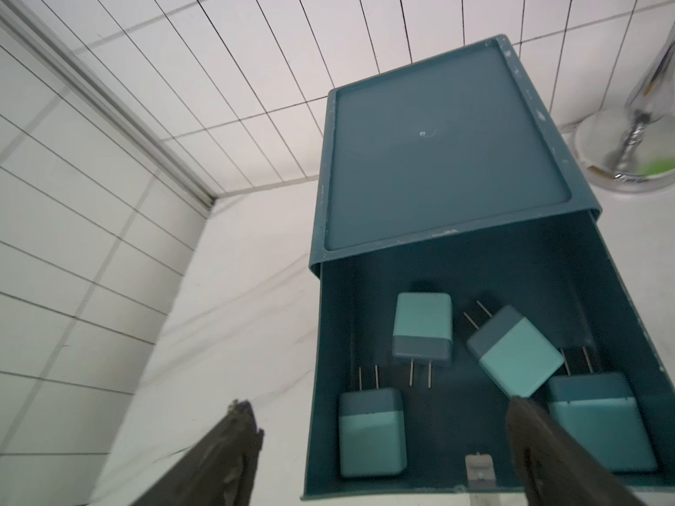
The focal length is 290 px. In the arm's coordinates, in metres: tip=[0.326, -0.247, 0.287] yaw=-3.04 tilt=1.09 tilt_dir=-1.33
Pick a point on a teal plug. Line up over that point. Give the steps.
Teal plug: pixel (509, 328)
Where the gripper would land: (442, 443)
Error right in the image ≈ 0.067 m
Error up in the image ≈ 0.059 m
Image right, in the arm's axes = (cos(yaw), sin(yaw)) = (cos(-3.04), sin(-3.04)) = (-0.995, -0.101)
Image up, in the arm's axes = (-sin(yaw), cos(yaw)) = (0.101, -0.995)
Move = error right * image right + error up * image up = 0.067 * (-0.995, -0.101) + 0.059 * (0.101, -0.995) = (-0.061, -0.065) m
New position = tip + move = (0.326, -0.247) + (-0.061, -0.065) = (0.265, -0.312) m
Length of the move = sqrt((-0.061)^2 + (-0.065)^2) = 0.089 m
Lined up before the move (within 0.02 m)? 0.089 >= 0.02, so no
